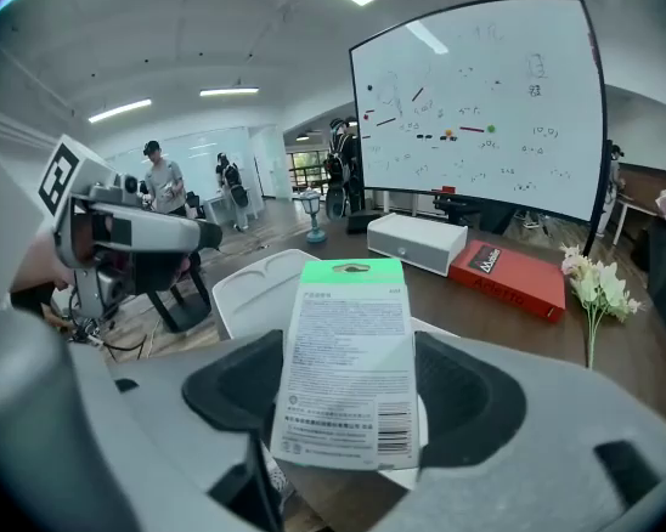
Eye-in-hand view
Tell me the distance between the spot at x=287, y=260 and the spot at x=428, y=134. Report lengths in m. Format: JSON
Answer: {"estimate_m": 0.84}
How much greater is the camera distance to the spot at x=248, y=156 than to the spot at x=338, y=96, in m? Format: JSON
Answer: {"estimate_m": 1.46}
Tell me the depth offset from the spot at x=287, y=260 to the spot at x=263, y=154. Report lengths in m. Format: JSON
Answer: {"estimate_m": 4.25}
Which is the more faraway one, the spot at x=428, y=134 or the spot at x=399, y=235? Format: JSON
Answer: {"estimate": "spot at x=428, y=134"}
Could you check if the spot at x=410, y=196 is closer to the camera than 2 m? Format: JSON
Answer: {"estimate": false}
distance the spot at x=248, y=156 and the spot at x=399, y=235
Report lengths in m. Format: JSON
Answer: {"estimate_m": 5.38}
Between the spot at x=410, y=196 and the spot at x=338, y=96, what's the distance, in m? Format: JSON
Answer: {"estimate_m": 2.55}
